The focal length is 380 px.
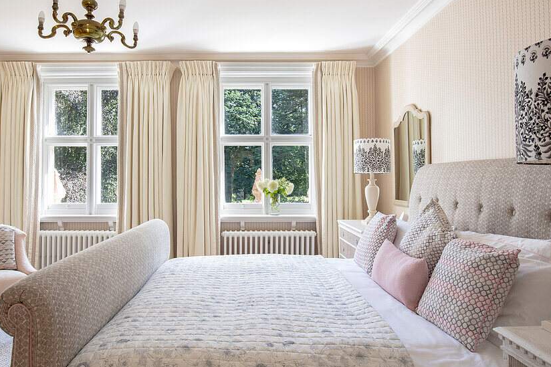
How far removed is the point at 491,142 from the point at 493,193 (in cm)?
46

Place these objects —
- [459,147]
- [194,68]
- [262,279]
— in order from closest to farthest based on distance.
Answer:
[262,279]
[459,147]
[194,68]

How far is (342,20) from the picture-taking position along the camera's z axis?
336 cm

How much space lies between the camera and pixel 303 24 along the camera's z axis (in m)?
3.41

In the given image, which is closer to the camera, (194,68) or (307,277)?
(307,277)

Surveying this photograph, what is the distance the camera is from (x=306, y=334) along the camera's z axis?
1.43 metres

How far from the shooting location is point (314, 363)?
1.28 m

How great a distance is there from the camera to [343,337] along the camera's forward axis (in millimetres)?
1408

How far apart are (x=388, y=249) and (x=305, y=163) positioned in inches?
99.2

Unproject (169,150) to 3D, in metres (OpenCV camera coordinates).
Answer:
(-1.17, -0.37, 4.12)

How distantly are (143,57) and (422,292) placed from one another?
370 cm

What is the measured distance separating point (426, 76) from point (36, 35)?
3.59 m

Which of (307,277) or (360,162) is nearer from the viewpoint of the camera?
(307,277)

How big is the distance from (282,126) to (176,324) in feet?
10.8

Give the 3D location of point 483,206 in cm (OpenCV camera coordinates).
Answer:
(109, 12, 213)

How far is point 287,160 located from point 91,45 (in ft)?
8.79

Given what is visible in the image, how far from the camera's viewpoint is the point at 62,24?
200 cm

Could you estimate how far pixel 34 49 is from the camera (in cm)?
385

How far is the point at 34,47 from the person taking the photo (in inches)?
150

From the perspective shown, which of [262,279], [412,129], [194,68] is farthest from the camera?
[194,68]

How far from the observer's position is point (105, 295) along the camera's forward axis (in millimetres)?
1582

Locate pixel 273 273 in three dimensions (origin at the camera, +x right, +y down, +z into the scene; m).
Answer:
(-0.01, 0.51, 2.21)

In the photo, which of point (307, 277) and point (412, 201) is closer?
point (307, 277)
